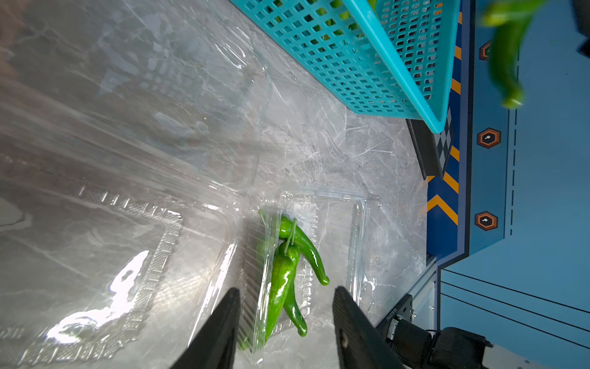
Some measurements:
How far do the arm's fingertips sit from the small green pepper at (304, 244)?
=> 13.2 cm
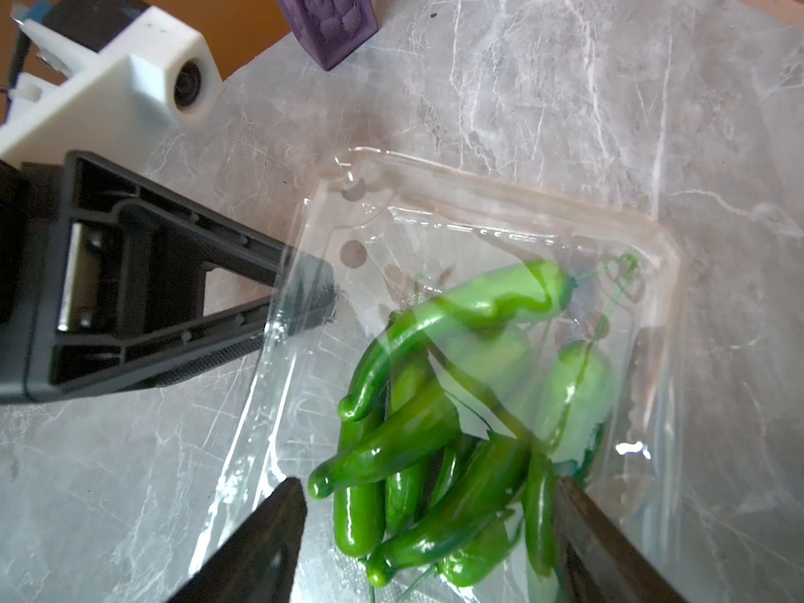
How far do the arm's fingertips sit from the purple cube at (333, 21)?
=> 30.8 cm
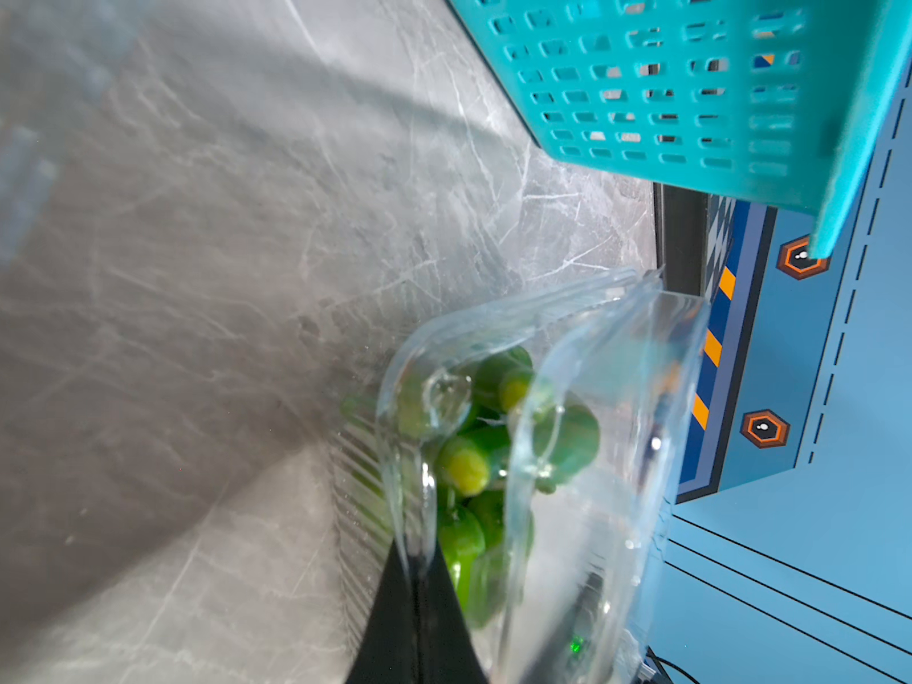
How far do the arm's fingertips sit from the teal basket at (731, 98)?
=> 14.0 cm
